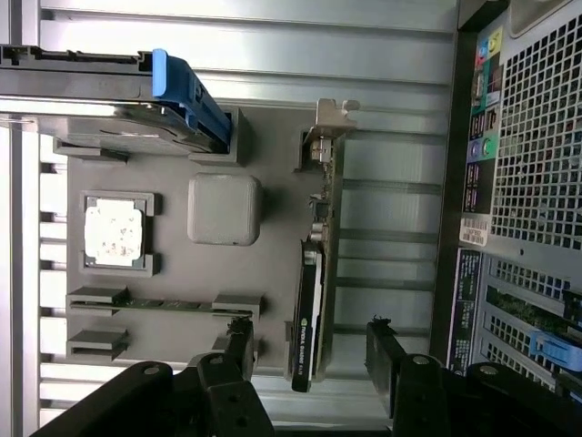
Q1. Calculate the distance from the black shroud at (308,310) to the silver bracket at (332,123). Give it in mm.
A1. 113 millimetres

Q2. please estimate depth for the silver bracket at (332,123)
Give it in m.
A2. 0.164 metres

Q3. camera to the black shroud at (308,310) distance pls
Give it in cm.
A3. 21.7 centimetres

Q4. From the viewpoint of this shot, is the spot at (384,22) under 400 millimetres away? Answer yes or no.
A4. yes

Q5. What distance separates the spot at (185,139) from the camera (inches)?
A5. 7.8 inches

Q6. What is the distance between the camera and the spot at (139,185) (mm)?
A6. 284 millimetres

